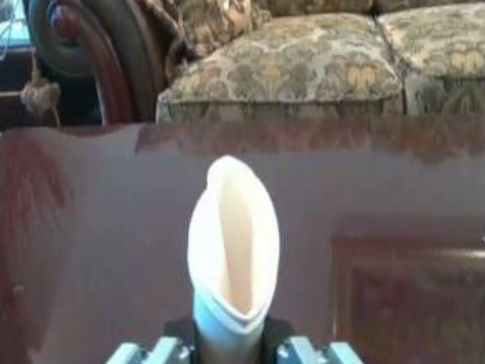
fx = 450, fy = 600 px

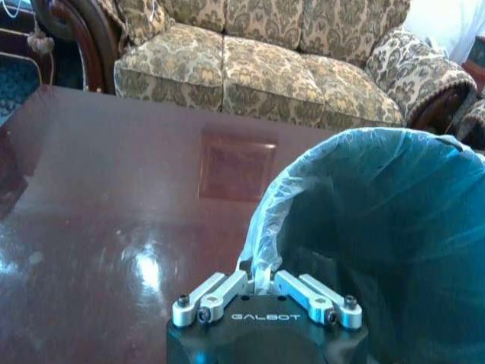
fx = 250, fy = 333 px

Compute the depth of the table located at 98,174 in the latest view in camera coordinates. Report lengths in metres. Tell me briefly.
0.595 m from the camera.
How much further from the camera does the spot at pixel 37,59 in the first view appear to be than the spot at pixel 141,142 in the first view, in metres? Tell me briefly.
0.505 m.
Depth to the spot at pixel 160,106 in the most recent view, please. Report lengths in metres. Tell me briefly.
About 0.850 m from the camera.
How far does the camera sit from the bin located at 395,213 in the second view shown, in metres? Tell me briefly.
About 0.270 m from the camera.
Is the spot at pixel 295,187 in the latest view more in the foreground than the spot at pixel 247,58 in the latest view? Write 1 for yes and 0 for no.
1
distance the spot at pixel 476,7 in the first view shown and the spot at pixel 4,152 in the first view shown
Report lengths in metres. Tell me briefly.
Somewhere around 1.158 m.
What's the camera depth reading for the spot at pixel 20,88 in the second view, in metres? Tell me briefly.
Approximately 1.370 m.
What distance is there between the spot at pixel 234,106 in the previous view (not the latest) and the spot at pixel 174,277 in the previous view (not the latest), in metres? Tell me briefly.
0.628 m
